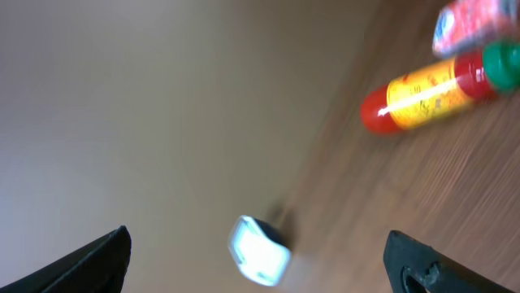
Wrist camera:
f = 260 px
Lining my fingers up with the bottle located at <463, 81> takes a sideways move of 7.3 inches right.
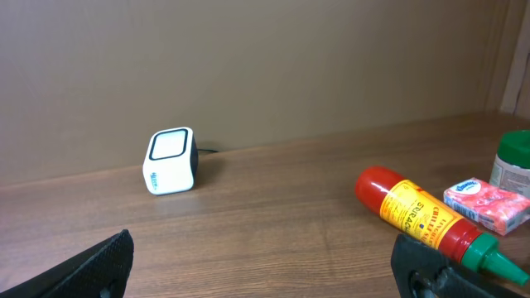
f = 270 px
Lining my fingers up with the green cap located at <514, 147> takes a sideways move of 11.9 inches right.
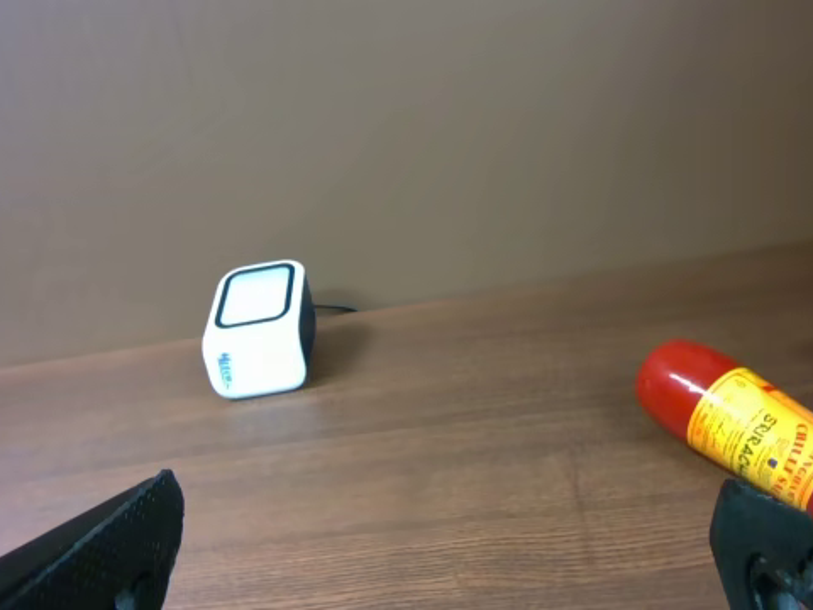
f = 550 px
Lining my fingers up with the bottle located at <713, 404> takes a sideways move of 6.1 inches right.
